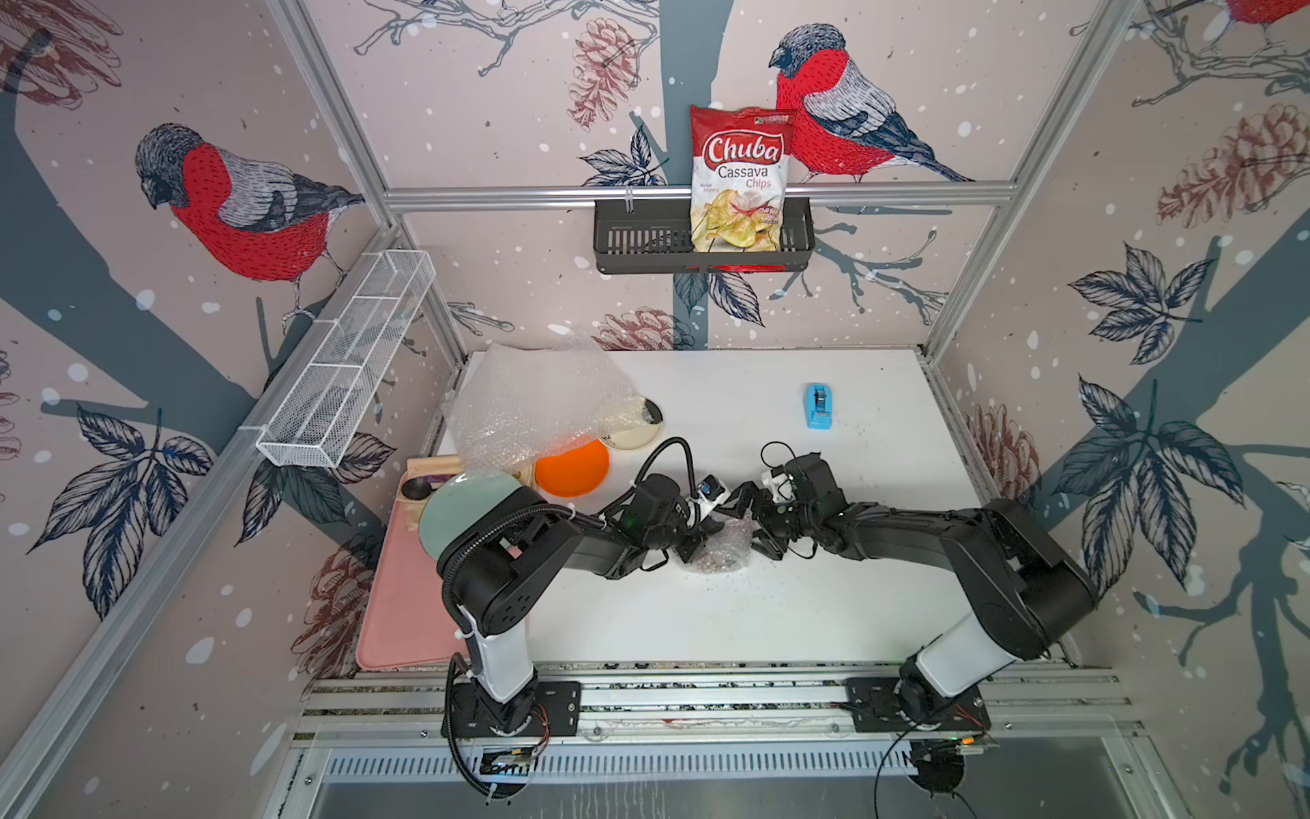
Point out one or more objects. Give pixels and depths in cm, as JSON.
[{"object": "blue tape dispenser", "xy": [820, 402], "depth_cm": 108.4}]
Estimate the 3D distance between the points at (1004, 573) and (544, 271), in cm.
97.2
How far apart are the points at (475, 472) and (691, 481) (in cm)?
45.0
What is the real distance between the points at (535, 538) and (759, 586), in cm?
47.5
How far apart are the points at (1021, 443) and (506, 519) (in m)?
0.977
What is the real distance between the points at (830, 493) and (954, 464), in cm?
45.8
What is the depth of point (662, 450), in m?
0.740
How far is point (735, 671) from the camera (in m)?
0.800
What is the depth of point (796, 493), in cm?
76.8
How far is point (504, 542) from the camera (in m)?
0.549
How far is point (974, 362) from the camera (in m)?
1.124
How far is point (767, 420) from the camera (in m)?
1.093
